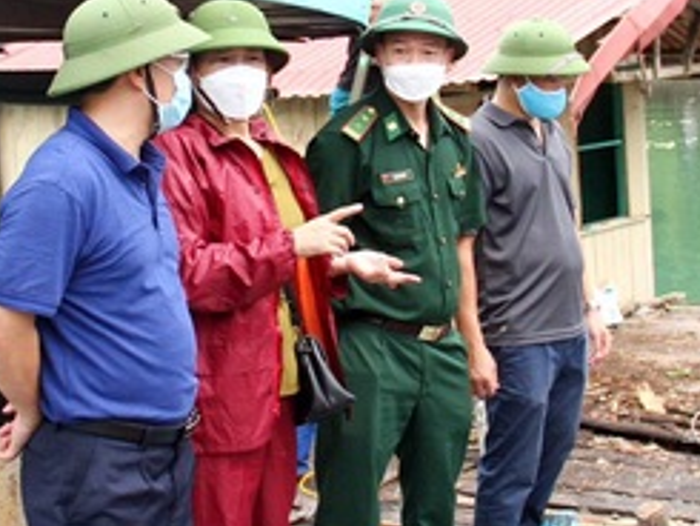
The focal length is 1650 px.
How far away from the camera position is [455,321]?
17.1 ft

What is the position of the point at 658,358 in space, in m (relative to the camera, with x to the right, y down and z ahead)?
(2.39, 0.74, 12.89)

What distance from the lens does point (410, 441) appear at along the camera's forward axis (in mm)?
5037

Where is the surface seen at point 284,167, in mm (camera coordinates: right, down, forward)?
(-190, -278, 4768)

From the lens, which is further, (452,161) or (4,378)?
(452,161)

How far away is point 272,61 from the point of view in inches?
186

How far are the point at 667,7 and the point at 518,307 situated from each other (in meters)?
8.01

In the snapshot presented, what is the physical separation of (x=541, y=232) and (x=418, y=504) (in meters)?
1.10

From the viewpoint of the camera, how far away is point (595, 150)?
50.2 ft

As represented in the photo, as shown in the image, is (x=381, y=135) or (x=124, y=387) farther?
(x=381, y=135)

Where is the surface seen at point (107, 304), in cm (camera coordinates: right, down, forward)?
(-54, 9, 371)

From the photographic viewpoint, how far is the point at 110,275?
370 centimetres

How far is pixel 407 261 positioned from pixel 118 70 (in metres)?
1.43

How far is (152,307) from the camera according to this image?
12.4ft

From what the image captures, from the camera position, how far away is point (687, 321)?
14873 mm

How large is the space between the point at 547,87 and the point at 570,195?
0.41 m

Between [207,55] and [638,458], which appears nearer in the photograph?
[207,55]

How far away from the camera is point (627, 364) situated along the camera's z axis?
12.6m

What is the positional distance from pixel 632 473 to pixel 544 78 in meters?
4.21

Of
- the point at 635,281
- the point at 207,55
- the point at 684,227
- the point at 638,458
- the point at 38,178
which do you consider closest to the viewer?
the point at 38,178

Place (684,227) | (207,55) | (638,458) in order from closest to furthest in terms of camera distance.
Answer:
(207,55), (638,458), (684,227)

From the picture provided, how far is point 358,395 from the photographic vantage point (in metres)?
4.80

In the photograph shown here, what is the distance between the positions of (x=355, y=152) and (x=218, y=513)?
1.17 metres
